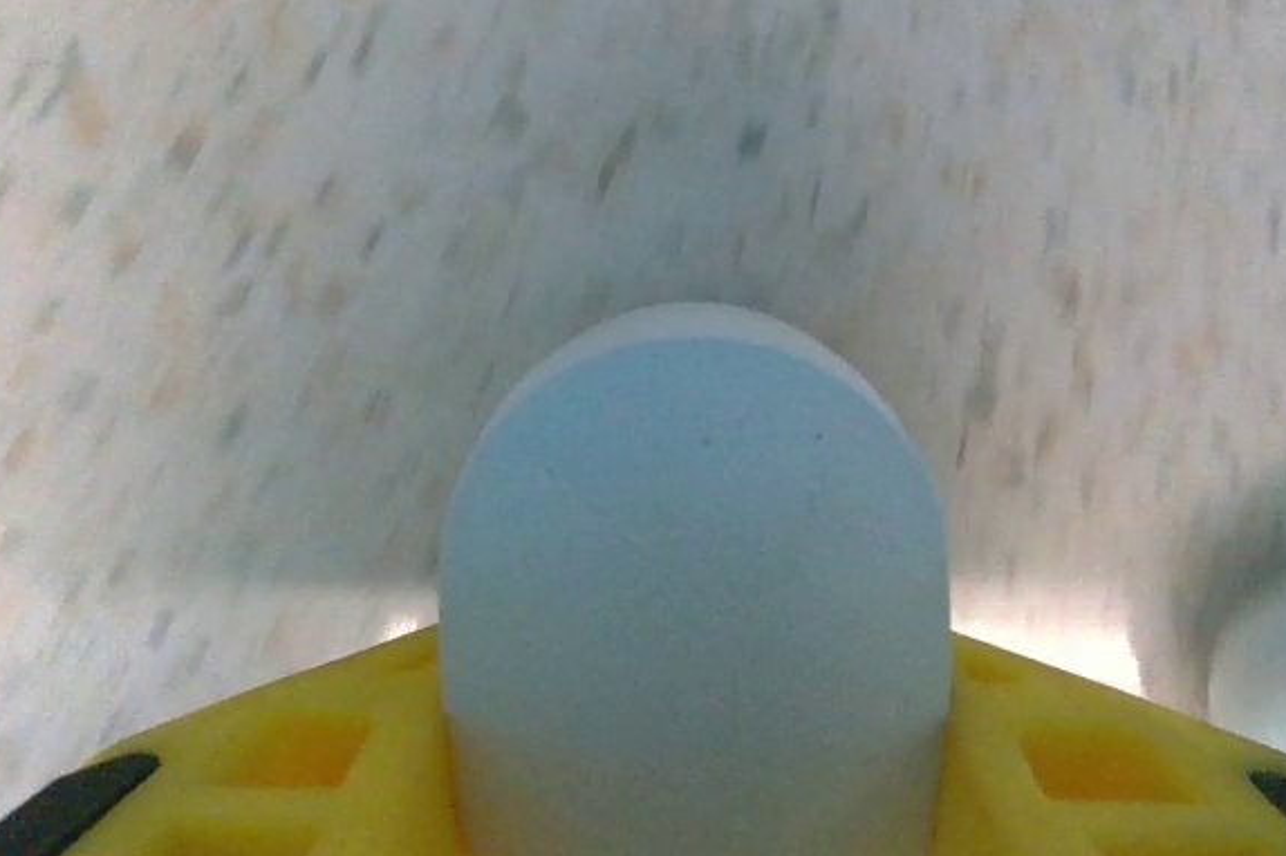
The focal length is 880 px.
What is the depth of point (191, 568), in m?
0.105
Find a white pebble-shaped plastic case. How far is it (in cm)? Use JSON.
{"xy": [695, 644], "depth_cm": 6.4}
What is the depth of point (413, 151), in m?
0.093
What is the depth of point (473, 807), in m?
0.068
